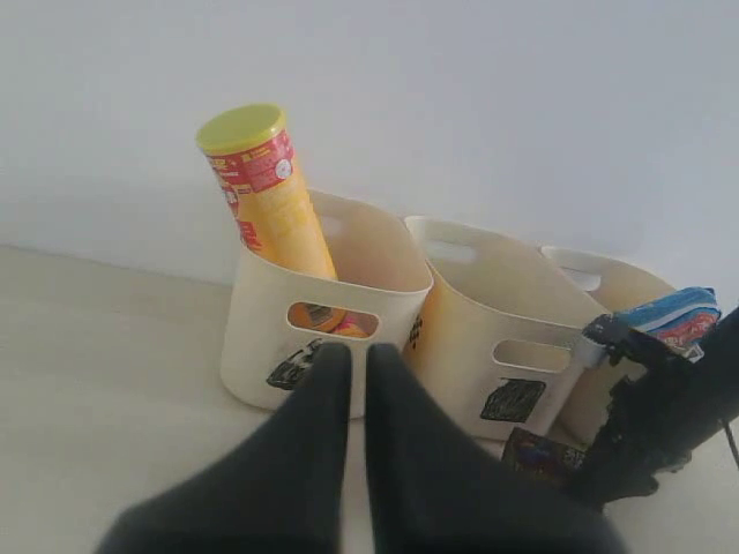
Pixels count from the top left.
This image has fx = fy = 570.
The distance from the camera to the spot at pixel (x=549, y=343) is 19 in.
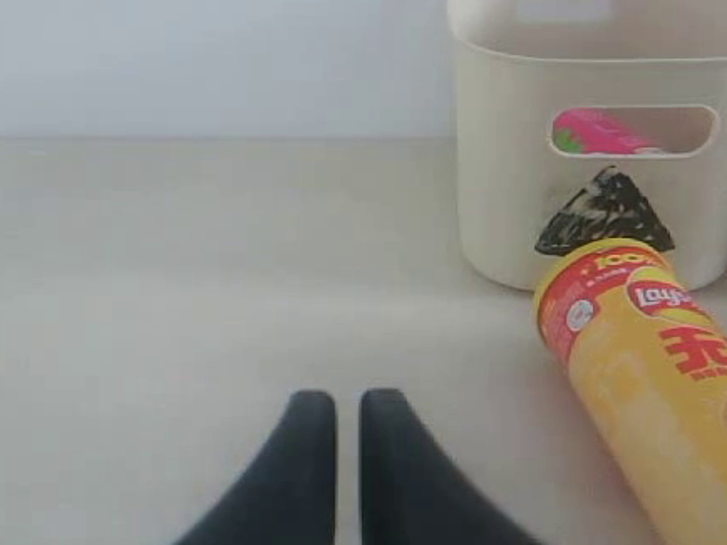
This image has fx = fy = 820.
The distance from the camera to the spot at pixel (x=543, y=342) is 17 in.
